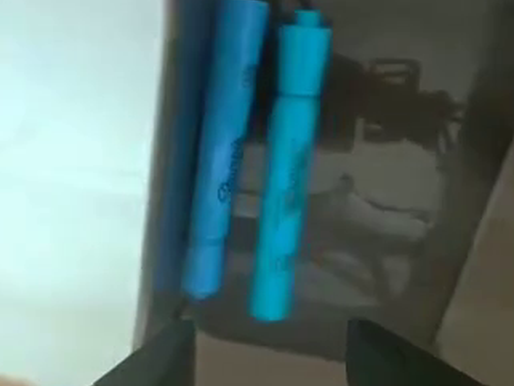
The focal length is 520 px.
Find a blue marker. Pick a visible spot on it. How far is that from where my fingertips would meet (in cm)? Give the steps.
Where the fingertips would meet: pixel (276, 343), depth ≈ 10.9 cm
Blue marker: pixel (303, 56), depth ≈ 18.5 cm
Ahead = object depth - fingertip depth = 18.5 - 10.9 = 7.6 cm
Right of the fingertips ≈ 1.7 cm
Down from the fingertips ≈ -8.9 cm
Straight-line distance = sqrt(ahead^2 + right^2 + down^2) = sqrt(7.6^2 + 1.7^2 + (-8.9)^2) = 11.8 cm
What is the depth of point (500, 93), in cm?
19.9
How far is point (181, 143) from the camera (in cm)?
18.8
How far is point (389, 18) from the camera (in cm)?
19.3
